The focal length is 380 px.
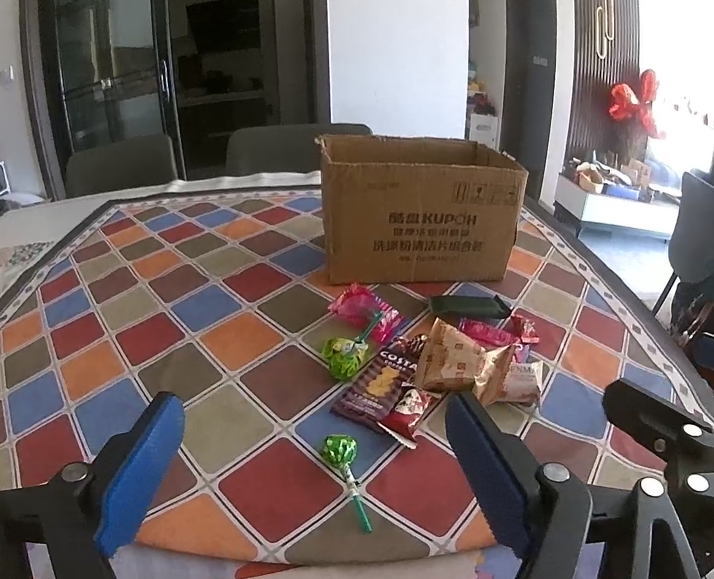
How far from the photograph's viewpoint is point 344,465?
0.239 metres

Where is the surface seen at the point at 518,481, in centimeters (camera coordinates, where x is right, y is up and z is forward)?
(3.7, -4.2, 7.0)

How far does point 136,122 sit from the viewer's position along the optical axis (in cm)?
147.8

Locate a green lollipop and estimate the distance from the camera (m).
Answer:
(342, 454), 0.240 m

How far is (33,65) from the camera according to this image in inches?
43.50

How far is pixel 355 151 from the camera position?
0.492m

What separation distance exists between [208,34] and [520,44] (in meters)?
2.961

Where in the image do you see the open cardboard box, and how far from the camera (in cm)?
[420,218], 40.4 cm

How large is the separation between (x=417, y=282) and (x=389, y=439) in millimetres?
227

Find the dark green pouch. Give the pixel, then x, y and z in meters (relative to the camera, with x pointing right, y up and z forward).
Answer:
(469, 305), at (0.123, -0.017, 0.397)

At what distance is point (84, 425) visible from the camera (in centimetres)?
25.2

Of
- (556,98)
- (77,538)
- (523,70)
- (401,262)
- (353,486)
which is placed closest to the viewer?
(77,538)

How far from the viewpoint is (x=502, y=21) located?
2.765 meters

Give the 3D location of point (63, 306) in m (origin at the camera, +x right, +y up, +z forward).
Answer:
(-0.390, -0.022, 0.393)

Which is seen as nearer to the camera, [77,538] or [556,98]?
[77,538]

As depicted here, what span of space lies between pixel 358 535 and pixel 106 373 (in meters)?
0.281

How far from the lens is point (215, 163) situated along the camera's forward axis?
3277 mm

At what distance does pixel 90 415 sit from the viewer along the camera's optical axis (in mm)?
261

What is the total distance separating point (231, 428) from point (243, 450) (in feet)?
0.080

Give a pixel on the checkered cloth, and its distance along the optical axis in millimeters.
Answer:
(172, 319), 383 millimeters

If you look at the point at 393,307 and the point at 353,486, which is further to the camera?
the point at 393,307
